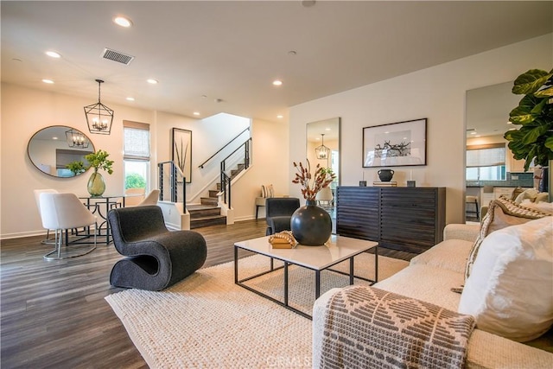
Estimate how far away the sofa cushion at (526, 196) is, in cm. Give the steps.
Edge pixels: (516, 197), (537, 195)
Physical span ≈ 20.0 cm
Apparent span = √((537 − 516)² + (197 − 195)²) = 21 px
Focal length ≈ 250 px
Distance = focal length × physical span / apparent span = 250 × 20.0 / 21 = 238.1 cm
